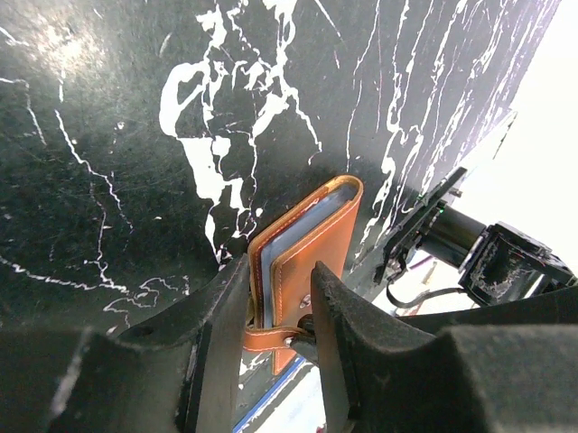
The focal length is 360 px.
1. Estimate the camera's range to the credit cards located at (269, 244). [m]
0.165 meters
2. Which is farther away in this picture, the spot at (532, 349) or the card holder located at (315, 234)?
The card holder located at (315, 234)
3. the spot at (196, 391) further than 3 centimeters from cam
Yes
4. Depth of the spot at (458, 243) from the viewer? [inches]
15.4 inches
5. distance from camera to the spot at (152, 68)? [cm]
8.7 centimeters
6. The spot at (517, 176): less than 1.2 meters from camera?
Yes
